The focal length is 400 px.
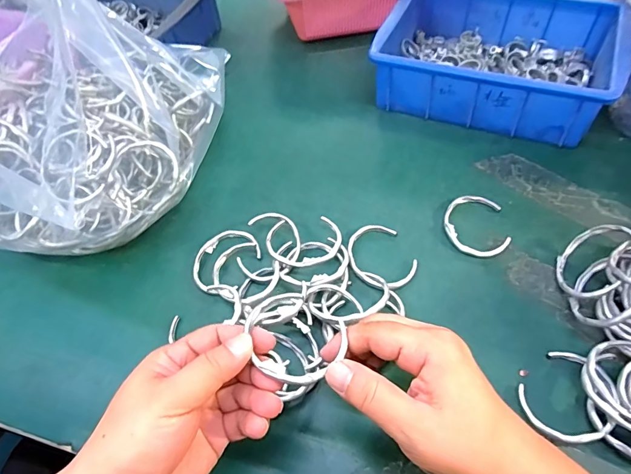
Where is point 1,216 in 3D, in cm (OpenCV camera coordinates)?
(-31.5, -2.0, 40.6)

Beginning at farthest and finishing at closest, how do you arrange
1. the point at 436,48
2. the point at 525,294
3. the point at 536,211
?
the point at 436,48, the point at 536,211, the point at 525,294

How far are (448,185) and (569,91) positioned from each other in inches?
5.33

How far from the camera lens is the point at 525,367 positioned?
30.3cm

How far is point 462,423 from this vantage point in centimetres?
20.1

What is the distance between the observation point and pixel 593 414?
0.906ft

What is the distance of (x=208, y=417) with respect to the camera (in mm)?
242

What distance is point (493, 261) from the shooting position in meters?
0.356

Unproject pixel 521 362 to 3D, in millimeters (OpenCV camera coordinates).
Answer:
(156, 95, 306)

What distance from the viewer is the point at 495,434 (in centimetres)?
20.2

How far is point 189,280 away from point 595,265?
348mm

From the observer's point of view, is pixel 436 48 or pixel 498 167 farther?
pixel 436 48

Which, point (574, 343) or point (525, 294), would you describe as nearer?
point (574, 343)

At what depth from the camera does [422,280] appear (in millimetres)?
351

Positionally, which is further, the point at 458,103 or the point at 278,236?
the point at 458,103

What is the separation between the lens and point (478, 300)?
337mm

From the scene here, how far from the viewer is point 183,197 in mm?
426

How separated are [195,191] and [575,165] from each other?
0.396 metres

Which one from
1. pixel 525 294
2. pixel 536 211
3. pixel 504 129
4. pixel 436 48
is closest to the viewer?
pixel 525 294

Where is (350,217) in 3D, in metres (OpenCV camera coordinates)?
(0.035, -0.020, 0.402)

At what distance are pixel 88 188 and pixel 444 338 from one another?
31.9cm

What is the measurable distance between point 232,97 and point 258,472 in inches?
17.13

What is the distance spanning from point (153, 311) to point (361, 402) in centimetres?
22.6
